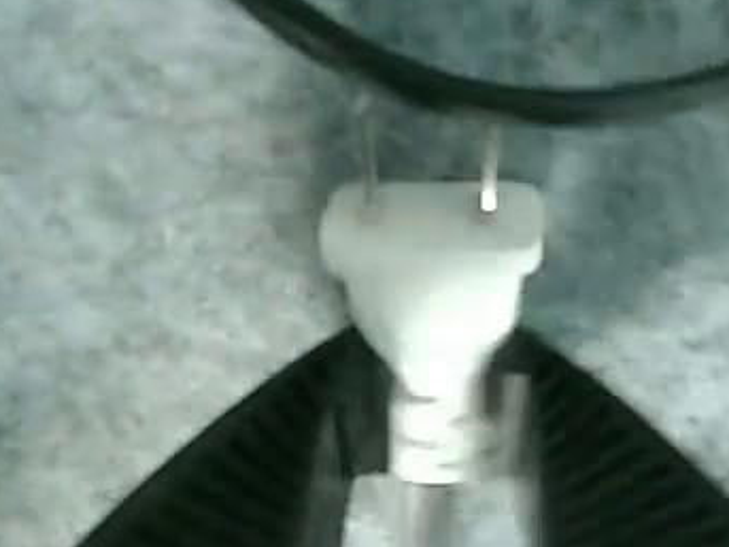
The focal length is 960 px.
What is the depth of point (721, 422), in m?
0.125
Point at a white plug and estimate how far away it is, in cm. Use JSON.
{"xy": [432, 269], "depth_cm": 10.1}
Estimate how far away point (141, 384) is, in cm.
12.3
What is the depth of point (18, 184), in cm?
11.1
